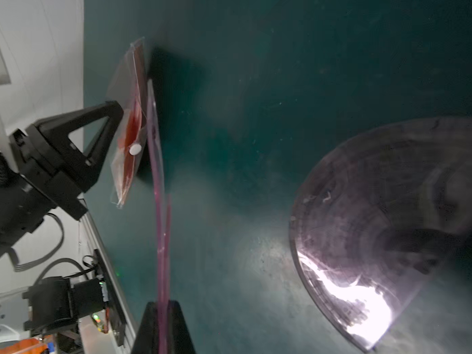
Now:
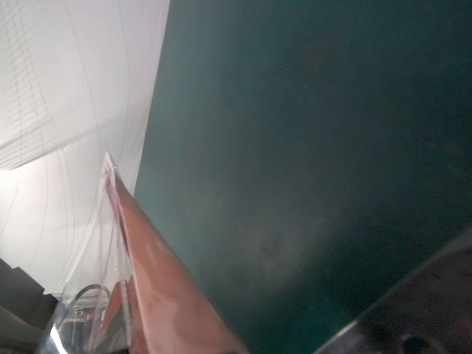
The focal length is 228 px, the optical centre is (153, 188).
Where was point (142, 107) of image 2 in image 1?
[79, 78]
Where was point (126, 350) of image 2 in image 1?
moved
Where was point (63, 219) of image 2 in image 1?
hidden
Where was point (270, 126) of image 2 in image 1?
[172, 38]
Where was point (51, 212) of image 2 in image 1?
hidden
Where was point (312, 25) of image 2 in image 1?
out of view
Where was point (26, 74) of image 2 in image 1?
out of view
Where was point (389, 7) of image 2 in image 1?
out of view
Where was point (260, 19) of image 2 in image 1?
out of view
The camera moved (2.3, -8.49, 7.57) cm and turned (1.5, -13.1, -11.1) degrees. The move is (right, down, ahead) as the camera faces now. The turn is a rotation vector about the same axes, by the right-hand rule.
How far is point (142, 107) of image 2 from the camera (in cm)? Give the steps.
Match in image 1: (79, 78)
Lens distortion: small, but non-square pixels can throw off triangulation
Depth ≈ 50.4 cm
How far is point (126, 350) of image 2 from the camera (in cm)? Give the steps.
Match in image 1: it moved, so can't triangulate
Depth ≈ 6.9 cm
